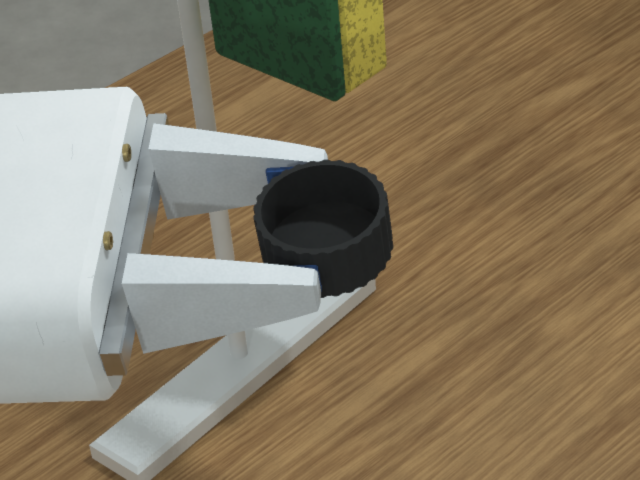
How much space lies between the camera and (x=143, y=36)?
230.7cm

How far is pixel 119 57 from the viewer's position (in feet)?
7.434

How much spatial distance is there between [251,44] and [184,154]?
16.4cm

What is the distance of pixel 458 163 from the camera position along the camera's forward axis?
84.7cm

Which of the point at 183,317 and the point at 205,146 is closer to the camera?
the point at 183,317

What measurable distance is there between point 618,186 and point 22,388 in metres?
0.472

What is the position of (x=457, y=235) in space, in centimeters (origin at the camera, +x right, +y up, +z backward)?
(6.9, 0.2, -79.9)

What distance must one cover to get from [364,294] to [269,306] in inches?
13.66

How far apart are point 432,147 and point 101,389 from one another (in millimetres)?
471

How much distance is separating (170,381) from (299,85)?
0.180m

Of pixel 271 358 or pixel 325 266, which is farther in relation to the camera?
pixel 271 358

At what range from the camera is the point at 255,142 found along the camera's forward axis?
0.447m

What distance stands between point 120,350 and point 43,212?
0.044 m

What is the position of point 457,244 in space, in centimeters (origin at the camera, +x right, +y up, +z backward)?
(6.8, -0.2, -79.3)

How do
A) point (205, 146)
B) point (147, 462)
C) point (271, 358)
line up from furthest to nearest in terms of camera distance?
point (271, 358)
point (147, 462)
point (205, 146)

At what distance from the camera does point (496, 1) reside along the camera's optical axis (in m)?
0.979

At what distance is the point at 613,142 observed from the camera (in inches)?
33.53

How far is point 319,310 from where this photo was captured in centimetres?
74.3

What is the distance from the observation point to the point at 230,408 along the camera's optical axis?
707mm

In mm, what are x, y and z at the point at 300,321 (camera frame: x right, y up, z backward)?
(-9, -38, -738)

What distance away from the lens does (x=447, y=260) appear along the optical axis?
0.784 meters

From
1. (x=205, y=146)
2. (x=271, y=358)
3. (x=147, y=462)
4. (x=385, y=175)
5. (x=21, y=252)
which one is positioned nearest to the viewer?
(x=21, y=252)
